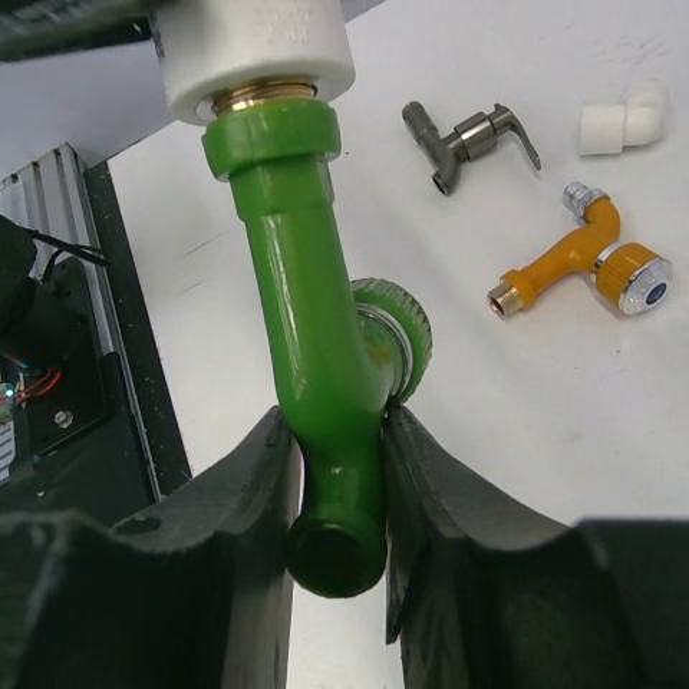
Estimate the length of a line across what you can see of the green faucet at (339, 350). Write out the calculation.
Physical size ~ 9.2 cm
Edge pixels: (289, 98), (383, 569)
Size in the image = sqrt((383 - 289)**2 + (569 - 98)**2) = 480 px
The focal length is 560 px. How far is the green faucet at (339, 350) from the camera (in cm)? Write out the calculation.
Distance from the camera = focal length * physical size / size in the image = 560 * 9.2 / 480 = 10.7 cm
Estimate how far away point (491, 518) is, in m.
0.074
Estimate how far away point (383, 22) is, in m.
0.585
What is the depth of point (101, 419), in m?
0.424
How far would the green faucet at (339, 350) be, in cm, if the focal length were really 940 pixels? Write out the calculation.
Distance from the camera = focal length * physical size / size in the image = 940 * 9.2 / 480 = 18.0 cm
